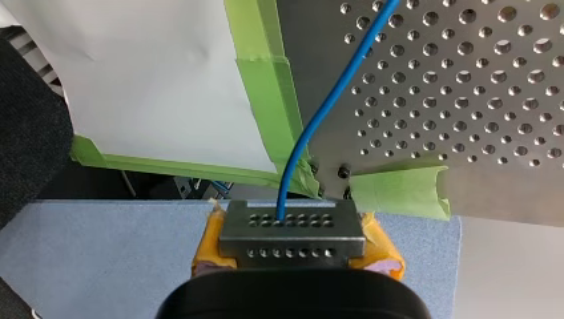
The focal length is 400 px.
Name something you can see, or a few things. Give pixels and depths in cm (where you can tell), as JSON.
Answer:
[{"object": "perforated table", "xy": [466, 100], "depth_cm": 27.2}, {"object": "blue cable", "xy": [317, 116]}, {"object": "blue-grey board", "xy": [100, 253], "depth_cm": 51.5}]

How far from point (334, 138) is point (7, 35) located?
36.3cm

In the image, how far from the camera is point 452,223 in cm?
37.6

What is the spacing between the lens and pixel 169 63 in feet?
1.124

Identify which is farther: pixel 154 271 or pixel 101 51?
pixel 154 271

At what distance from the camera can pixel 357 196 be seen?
1.186ft

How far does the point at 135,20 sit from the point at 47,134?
0.702ft

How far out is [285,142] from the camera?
36.0 cm

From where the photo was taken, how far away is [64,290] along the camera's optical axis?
0.596 m

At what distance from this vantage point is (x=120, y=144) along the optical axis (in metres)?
0.467

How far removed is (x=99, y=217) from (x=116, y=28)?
230 millimetres

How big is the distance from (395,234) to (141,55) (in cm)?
29.2

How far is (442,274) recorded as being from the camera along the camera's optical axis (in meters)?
0.419

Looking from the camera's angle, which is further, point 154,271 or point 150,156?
point 154,271

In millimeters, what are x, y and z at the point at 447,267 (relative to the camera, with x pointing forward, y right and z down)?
(412, 168, 99)

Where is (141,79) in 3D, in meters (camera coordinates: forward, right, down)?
(0.374, -0.132, -0.085)

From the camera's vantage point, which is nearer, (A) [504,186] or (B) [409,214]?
(A) [504,186]

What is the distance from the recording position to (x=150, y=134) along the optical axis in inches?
16.98
